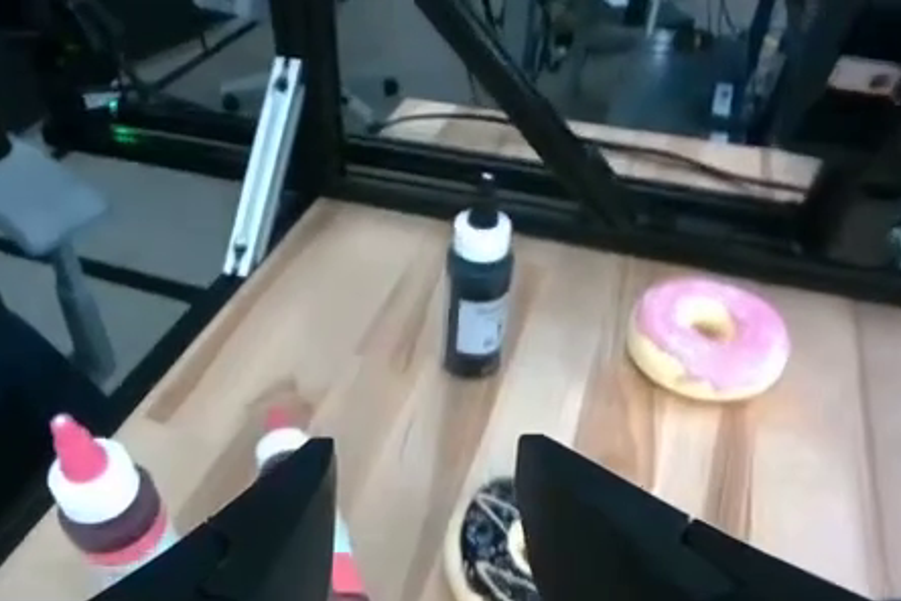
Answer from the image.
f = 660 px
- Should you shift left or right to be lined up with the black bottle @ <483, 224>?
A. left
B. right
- B
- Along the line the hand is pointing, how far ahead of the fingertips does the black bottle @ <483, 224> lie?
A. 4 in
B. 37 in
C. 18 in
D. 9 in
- D
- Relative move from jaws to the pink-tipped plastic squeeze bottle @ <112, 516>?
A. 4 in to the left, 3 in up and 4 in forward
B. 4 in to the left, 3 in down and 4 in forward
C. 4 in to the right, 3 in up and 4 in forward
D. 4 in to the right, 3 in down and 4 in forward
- B
